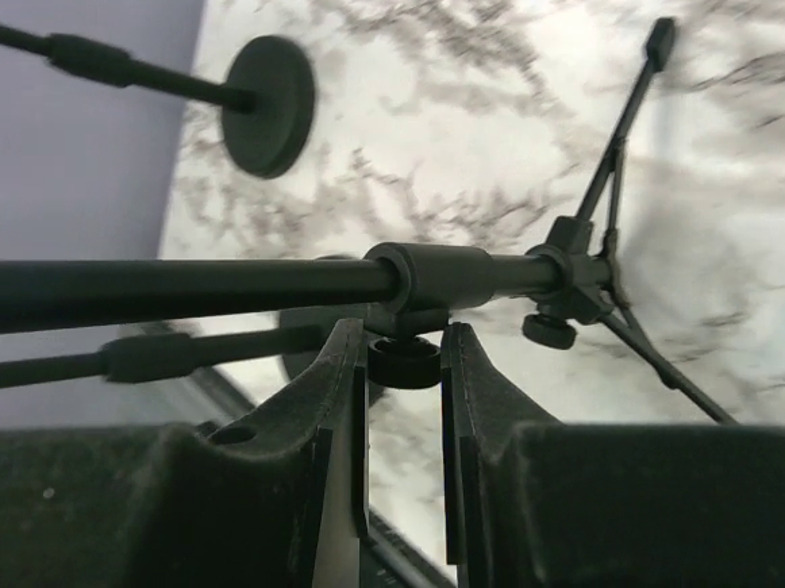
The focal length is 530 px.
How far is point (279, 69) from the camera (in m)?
0.391
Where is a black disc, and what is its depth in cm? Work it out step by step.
Pixel: (265, 138)
Edges: (259, 176), (278, 36)
Span in pixels = sqrt((278 - 259)^2 + (176 - 36)^2) = 141 px
Actual span ≈ 10.5 cm
Distance = focal length * actual span / span in pixels = 530 * 10.5 / 141 = 39.5 cm
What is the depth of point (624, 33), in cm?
25.0
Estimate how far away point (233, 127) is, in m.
0.423
